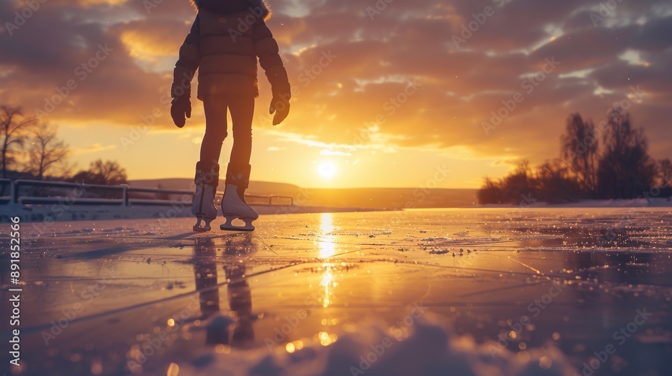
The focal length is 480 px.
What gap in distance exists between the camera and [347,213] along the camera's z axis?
17312 millimetres

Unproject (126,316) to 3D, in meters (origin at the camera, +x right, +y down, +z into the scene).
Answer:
(-0.61, 0.38, 1.40)

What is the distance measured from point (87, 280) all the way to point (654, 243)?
3855 mm

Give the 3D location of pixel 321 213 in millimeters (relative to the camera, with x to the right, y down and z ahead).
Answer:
(-552, 962, 18297)

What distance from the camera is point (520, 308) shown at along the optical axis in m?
1.46

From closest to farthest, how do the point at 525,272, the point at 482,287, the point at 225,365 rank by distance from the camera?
the point at 225,365 < the point at 482,287 < the point at 525,272

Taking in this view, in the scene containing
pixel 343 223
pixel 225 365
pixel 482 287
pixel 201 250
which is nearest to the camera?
pixel 225 365

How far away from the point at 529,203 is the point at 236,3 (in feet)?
96.5

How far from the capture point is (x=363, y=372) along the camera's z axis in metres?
0.94

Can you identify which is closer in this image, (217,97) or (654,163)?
(217,97)

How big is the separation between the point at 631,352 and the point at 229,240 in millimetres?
3444

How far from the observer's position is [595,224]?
21.9ft

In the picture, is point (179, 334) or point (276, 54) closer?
point (179, 334)

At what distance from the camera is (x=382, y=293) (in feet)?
5.60

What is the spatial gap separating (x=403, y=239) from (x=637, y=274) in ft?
7.37

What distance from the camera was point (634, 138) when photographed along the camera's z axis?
35375 mm

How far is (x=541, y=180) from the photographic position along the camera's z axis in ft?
107

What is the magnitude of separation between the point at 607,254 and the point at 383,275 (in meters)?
1.68

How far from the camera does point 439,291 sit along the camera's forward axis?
175cm

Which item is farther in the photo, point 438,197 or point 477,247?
point 438,197

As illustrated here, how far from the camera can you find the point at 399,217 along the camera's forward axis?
11133mm

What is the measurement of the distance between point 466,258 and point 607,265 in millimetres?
702

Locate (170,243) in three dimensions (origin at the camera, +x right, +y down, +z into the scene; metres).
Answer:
(-1.33, 0.45, 3.85)
